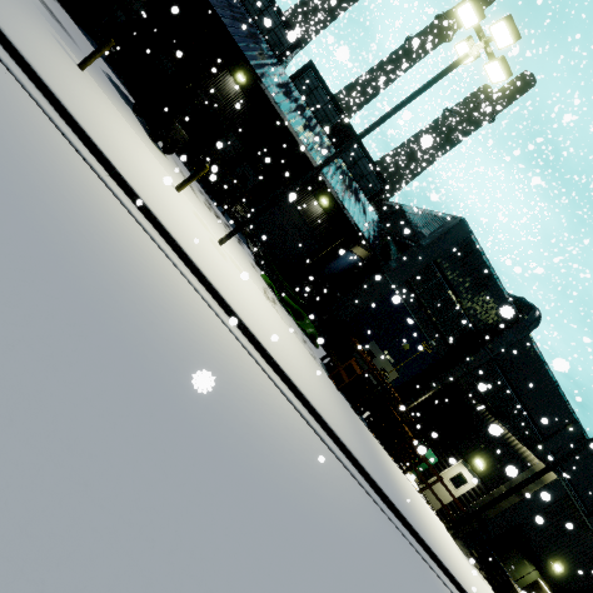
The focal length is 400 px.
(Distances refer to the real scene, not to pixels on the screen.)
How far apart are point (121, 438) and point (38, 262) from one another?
5.99ft

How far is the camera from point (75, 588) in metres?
2.09

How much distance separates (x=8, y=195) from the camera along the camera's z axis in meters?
3.78

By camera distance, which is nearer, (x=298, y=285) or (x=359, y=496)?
(x=359, y=496)

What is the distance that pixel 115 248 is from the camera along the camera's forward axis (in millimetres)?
5434

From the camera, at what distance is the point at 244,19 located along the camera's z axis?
22.1 meters

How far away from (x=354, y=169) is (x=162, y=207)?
24.5 m

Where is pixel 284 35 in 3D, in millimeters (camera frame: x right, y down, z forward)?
(-891, -17962, 26937)

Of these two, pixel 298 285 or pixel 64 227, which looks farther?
pixel 298 285

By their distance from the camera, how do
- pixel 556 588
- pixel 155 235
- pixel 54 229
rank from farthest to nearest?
1. pixel 556 588
2. pixel 155 235
3. pixel 54 229

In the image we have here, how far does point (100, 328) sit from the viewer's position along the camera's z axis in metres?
3.81

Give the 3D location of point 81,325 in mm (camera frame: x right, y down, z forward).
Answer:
(-1991, 267, 3562)

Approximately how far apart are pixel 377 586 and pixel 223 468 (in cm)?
387

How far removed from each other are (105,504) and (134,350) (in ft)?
5.89

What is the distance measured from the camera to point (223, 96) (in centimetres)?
2467

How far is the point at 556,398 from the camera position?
87.8 ft

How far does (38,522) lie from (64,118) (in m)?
6.93

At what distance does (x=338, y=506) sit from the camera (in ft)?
23.6

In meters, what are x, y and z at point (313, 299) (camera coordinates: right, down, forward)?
(0.99, 0.15, 25.92)

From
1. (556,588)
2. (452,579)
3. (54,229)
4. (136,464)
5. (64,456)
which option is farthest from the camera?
(556,588)

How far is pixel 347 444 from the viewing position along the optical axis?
9884 millimetres

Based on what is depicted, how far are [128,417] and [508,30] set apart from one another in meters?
12.9
